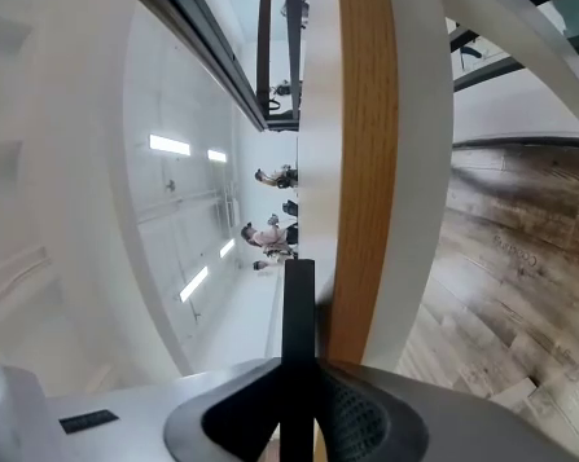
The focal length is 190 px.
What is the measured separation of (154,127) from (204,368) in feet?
16.279

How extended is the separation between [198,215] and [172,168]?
147.1 centimetres

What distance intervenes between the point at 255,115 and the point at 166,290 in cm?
396.1

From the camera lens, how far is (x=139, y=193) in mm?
3154

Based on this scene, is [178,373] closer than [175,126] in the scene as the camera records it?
Yes

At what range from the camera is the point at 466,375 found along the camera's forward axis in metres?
0.534

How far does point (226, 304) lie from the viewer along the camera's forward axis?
201.56 inches

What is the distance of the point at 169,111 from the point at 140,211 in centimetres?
242.2

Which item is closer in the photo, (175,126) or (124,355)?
(124,355)

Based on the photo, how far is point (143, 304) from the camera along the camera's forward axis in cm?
155.7

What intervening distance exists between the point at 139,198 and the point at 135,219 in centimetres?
213.5

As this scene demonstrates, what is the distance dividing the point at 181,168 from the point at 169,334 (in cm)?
405.6

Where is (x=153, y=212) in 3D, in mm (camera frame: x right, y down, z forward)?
(-2691, -426, 3517)

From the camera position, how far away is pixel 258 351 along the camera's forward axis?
12.147 feet

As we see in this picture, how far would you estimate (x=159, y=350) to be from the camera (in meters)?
1.705

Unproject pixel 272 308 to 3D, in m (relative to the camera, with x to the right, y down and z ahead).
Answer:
(-0.477, 2.121, 5.083)

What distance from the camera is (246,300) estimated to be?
5.341 metres

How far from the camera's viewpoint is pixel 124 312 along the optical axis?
157.1 centimetres

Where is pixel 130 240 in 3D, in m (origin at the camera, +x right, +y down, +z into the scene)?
(-1.408, 0.037, 1.482)

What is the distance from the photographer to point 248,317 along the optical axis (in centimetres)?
470.2
